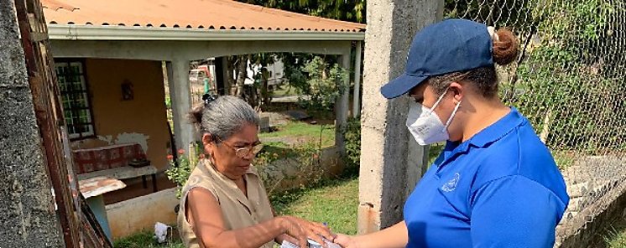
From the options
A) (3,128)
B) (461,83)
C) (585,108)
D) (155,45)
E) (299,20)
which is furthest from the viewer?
(299,20)

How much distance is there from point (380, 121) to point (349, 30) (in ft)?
20.7

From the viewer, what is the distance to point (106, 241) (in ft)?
5.86

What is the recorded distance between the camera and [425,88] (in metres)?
1.37

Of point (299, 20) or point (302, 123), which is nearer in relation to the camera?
point (299, 20)

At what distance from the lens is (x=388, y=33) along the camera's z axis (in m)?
1.66

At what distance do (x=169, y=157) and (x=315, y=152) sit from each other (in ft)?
8.77

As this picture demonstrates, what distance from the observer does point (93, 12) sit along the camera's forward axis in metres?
5.39

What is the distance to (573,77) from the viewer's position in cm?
387

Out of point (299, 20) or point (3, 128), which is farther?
point (299, 20)

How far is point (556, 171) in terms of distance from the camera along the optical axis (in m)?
1.25

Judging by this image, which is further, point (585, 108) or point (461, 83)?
point (585, 108)

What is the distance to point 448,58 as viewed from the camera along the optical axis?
1.27m

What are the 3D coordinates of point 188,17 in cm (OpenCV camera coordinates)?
(-176, -151, 630)

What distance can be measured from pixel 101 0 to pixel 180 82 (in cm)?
178

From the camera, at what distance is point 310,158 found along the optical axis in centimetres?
774

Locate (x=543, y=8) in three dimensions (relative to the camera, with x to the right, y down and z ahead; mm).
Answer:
(1531, -767, 2957)

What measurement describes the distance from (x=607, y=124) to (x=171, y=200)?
5183 millimetres

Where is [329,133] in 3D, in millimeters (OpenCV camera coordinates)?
(437, 258, 11883)

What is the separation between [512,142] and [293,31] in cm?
584

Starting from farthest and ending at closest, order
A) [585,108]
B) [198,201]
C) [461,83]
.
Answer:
[585,108] → [198,201] → [461,83]

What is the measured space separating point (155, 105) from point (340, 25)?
3705mm

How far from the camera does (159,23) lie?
543 cm
